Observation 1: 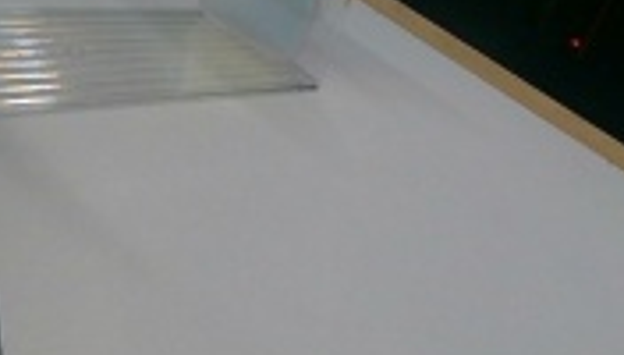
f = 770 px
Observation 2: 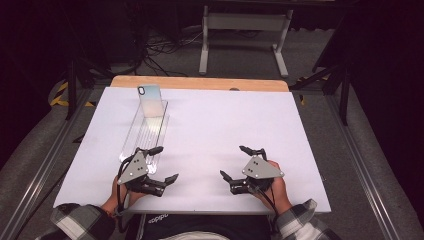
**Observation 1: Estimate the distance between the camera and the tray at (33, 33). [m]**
0.356 meters, roughly.

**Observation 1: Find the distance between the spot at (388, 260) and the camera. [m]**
Approximately 0.312 meters.

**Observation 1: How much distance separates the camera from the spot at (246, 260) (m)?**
Its depth is about 0.283 meters.

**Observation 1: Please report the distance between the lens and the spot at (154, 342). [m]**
I'd say 0.233 meters.

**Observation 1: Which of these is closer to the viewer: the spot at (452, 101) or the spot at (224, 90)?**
The spot at (224, 90) is in front.

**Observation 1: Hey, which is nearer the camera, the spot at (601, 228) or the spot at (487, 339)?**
It's the spot at (487, 339).

